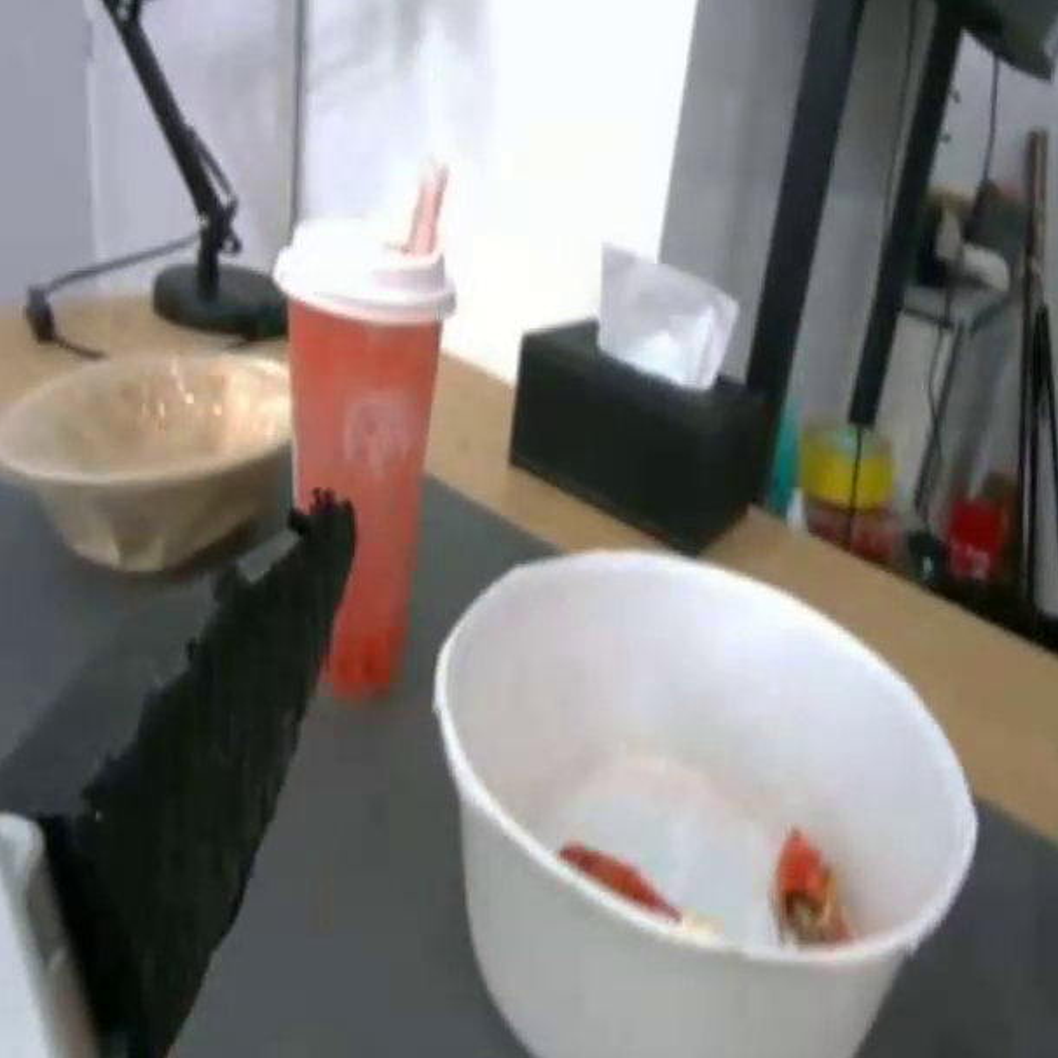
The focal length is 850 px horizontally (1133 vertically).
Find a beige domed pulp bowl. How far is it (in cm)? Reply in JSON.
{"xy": [178, 482], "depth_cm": 49.4}
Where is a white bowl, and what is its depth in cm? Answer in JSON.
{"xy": [655, 709], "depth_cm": 49.4}
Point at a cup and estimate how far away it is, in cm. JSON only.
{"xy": [370, 304], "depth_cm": 41.6}
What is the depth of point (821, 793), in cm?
45.5
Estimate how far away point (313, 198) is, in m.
1.107
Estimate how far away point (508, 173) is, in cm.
94.8
